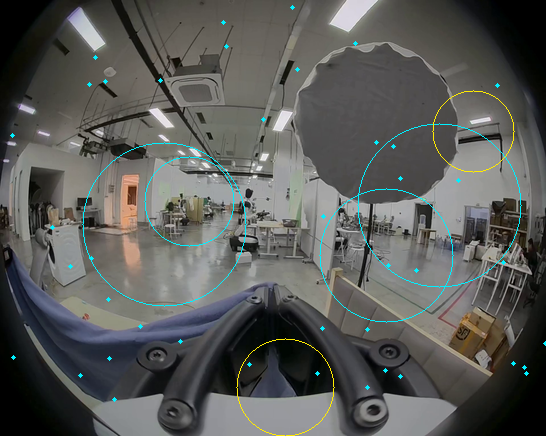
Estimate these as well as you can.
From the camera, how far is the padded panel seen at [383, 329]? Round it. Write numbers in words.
forty-two centimetres
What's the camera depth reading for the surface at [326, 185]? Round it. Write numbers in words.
two hundred seventy-five centimetres
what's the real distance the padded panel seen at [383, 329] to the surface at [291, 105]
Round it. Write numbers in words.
six hundred eighty-one centimetres
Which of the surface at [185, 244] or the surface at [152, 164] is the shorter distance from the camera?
the surface at [185, 244]
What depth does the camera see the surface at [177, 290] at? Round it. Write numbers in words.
one hundred eighty-two centimetres
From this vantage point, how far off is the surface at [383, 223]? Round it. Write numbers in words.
eight hundred eight centimetres
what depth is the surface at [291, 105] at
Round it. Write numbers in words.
five hundred twenty-five centimetres
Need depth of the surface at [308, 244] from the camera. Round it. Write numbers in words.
three hundred sixty centimetres
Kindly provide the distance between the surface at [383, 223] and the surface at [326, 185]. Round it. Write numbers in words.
seven hundred seventy-two centimetres
